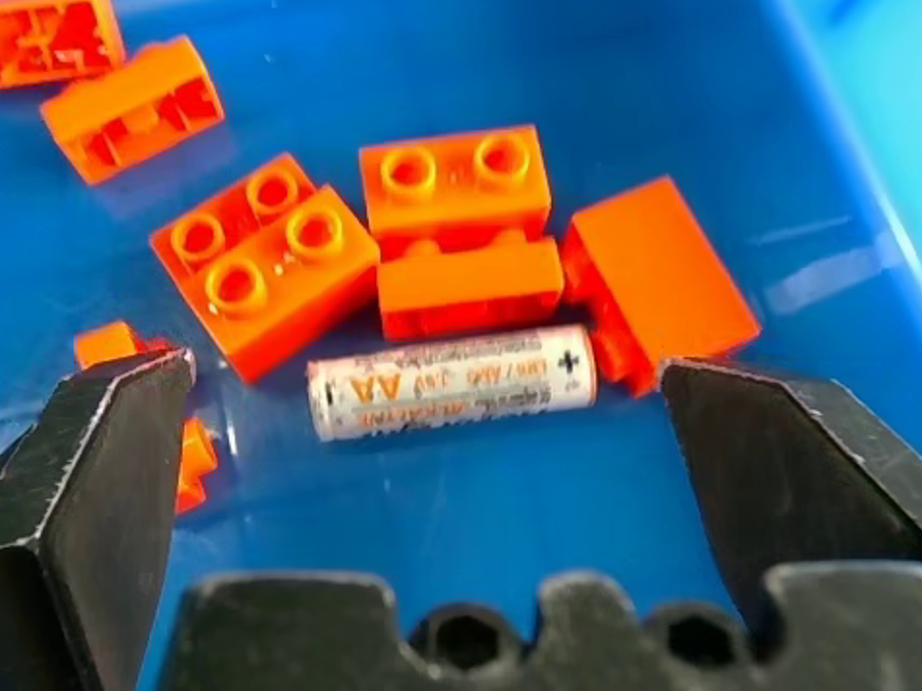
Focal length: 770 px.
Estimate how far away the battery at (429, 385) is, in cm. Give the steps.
True size ≈ 4.7 cm
Opposite edges: (308, 402), (595, 363)
Size in the image = sqrt((595 - 308)^2 + (402 - 363)^2) = 290 px
Depth = focal length * true size / size in the image = 770 * 4.7 / 290 = 12.5 cm
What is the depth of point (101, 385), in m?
0.079
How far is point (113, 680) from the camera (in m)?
0.069
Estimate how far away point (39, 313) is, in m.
0.146
